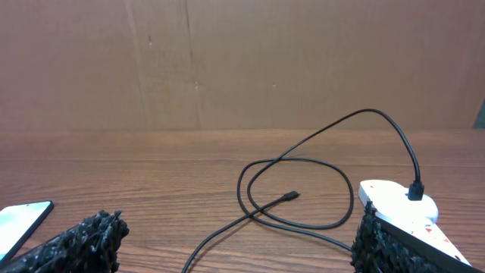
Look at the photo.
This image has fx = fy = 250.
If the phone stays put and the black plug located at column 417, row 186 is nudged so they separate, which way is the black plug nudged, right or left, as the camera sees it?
right
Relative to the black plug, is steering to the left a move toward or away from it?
away from
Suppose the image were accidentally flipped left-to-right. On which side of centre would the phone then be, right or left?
right
